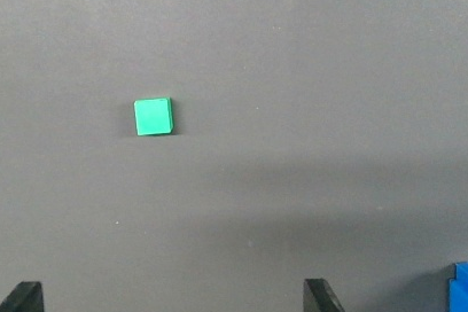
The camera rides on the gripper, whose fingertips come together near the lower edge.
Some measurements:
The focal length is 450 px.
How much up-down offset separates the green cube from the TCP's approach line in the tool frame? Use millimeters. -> up: 58 mm
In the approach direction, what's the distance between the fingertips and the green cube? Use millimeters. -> ~314 mm
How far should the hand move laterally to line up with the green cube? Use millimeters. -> left: 41 mm
